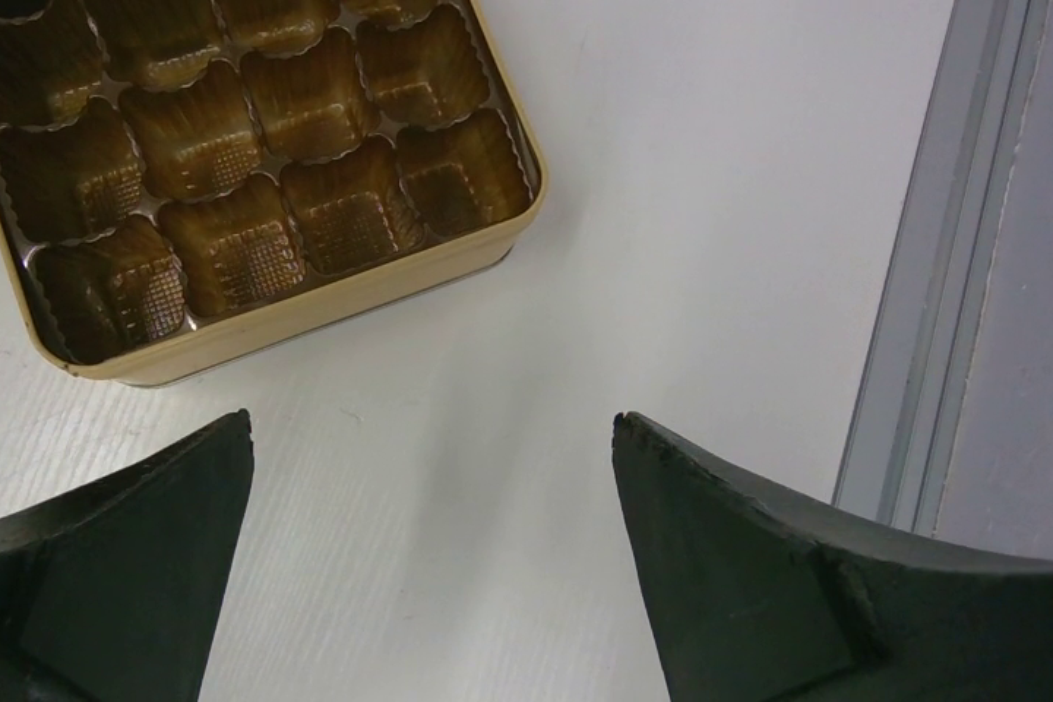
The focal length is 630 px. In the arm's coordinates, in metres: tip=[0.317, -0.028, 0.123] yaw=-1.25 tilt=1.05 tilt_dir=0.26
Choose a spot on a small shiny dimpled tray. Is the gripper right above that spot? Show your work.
Small shiny dimpled tray: at (187, 95)
Going straight down, the gripper lands at: (402, 437)
Offset right in the picture ~ -0.083 m
Offset up in the picture ~ 0.122 m
Picture right, in the arm's axes = (cos(yaw), sin(yaw)) = (cos(-1.25), sin(-1.25)) = (0.315, -0.949)
Picture up, in the arm's axes = (-sin(yaw), cos(yaw)) = (0.949, 0.315)
Move = offset right * picture right + offset up * picture up = -0.083 * (0.315, -0.949) + 0.122 * (0.949, 0.315) = (0.090, 0.117) m
Goal = tip + move = (0.317, -0.028) + (0.090, 0.117) = (0.407, 0.089) m
Length of the move = sqrt(0.090**2 + 0.117**2) = 0.148 m
Lined up (within 0.02 m)? 0.148 >= 0.02, so no
